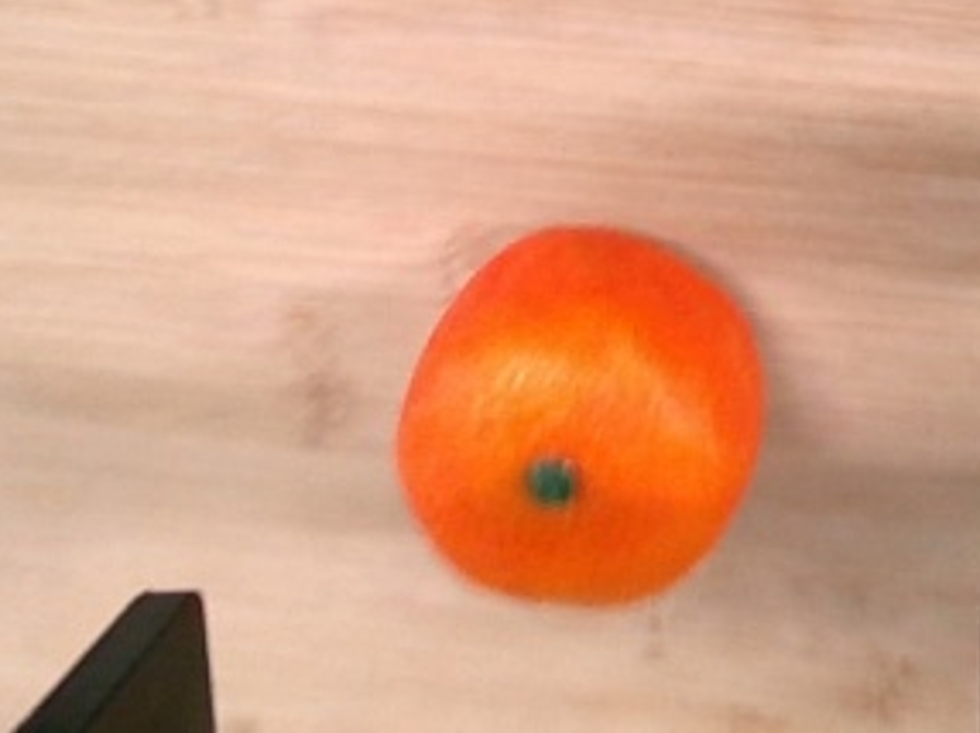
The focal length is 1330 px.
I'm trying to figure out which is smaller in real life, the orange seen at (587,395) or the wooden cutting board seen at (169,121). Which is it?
the orange

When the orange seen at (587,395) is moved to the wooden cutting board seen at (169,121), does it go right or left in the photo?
left

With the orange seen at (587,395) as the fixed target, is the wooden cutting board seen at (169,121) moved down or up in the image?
down

